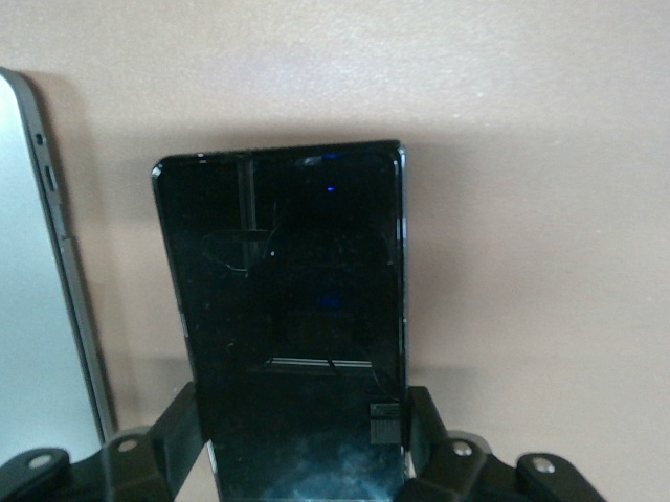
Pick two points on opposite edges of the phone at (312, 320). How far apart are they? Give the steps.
Physical size ≈ 6.8 cm
Opposite edges: (184, 322), (404, 320)
Size in the image = √((404 − 184)² + (322 − 320)²) = 220 px
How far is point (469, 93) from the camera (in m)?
0.12
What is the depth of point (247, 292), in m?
0.12
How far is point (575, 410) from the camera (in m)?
0.15
